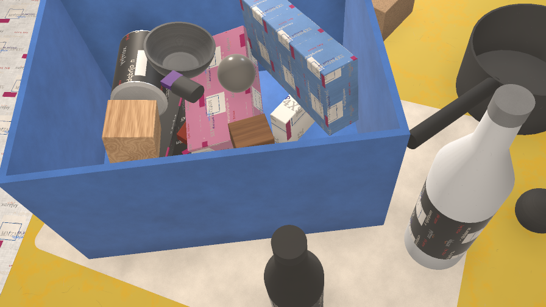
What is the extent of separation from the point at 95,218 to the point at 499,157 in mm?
426

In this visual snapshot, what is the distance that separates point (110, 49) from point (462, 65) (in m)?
0.526

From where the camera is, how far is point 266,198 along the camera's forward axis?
1.781 ft

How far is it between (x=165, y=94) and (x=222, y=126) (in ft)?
0.296

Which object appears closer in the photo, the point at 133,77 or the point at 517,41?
the point at 133,77

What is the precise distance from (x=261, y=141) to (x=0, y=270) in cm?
141.8

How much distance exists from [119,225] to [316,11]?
40.2 cm

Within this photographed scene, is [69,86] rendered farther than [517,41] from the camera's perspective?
No

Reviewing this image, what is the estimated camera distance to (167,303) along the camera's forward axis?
2.008 feet

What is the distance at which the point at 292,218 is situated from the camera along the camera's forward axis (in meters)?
0.598

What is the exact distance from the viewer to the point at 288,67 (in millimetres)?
549

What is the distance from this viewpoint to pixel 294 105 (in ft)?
2.186

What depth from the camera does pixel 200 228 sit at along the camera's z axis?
1.962 ft

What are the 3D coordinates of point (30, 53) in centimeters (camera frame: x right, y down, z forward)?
(-27.9, -11.5, 55.3)

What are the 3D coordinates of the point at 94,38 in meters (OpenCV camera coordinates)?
(-0.261, -0.169, 0.702)

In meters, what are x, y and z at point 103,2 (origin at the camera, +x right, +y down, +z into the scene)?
(-0.228, -0.205, 0.650)

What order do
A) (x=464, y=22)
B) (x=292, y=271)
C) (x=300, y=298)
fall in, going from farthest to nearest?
(x=464, y=22)
(x=300, y=298)
(x=292, y=271)

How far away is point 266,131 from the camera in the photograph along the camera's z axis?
55.8 centimetres

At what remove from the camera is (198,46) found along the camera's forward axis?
661mm

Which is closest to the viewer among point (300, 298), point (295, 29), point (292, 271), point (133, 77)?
point (292, 271)

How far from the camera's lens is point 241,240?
2.109 feet

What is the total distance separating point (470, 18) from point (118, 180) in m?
0.654

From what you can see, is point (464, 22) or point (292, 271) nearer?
point (292, 271)
